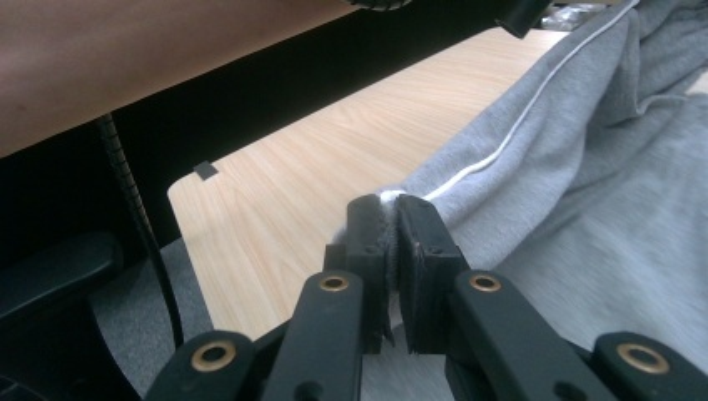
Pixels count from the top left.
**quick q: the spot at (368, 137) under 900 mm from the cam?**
yes

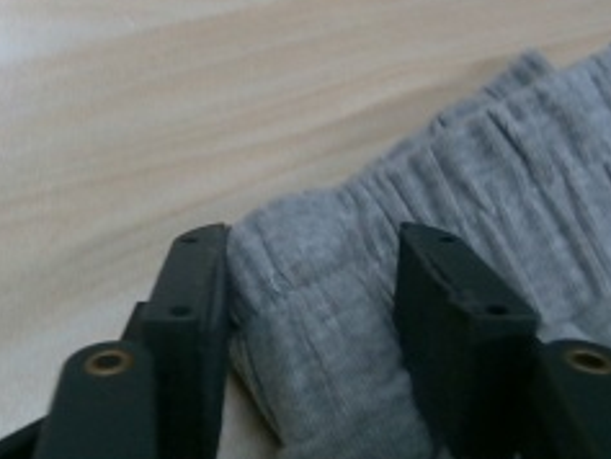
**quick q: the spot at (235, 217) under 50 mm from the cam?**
no

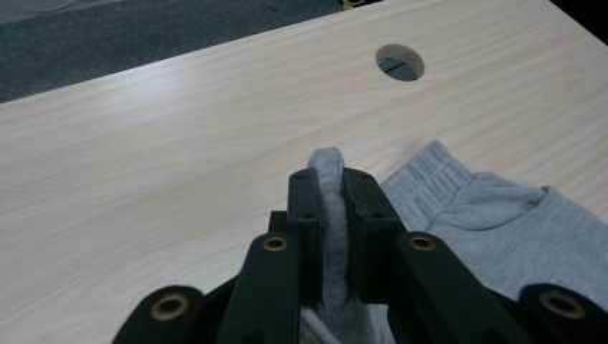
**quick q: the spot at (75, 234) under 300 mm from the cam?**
yes

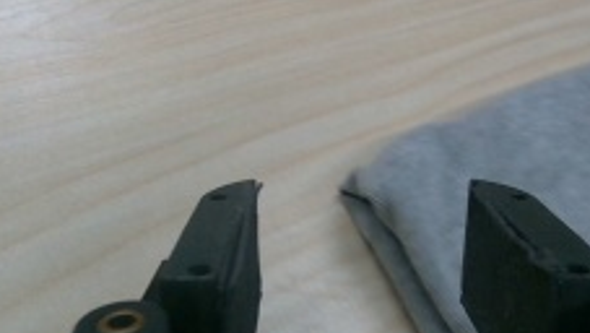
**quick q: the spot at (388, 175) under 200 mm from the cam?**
yes

